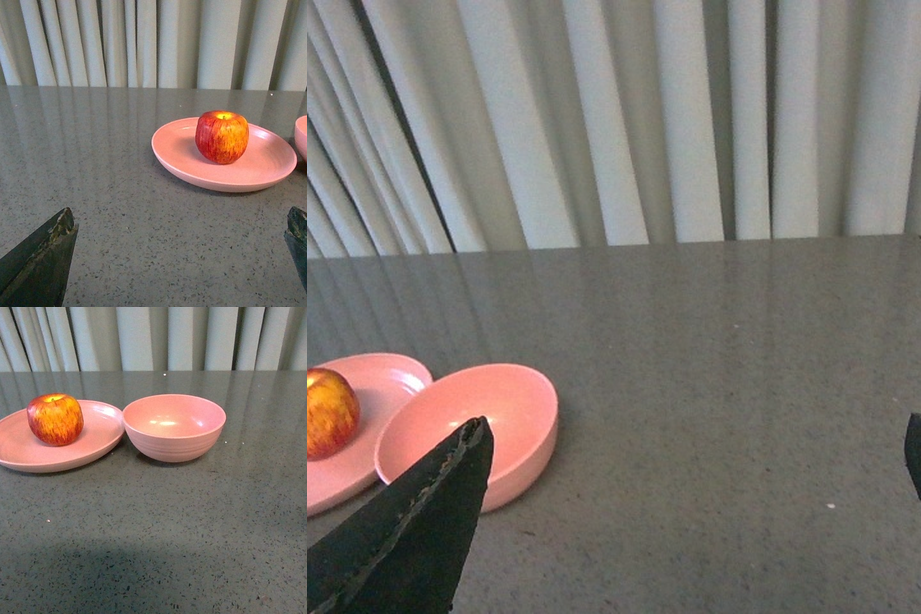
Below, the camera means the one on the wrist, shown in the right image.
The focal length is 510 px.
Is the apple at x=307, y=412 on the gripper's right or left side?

left

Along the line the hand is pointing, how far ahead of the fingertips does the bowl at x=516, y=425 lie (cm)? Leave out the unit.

24.4

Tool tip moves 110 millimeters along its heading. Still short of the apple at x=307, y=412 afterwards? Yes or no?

Yes.

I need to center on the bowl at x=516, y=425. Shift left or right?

left

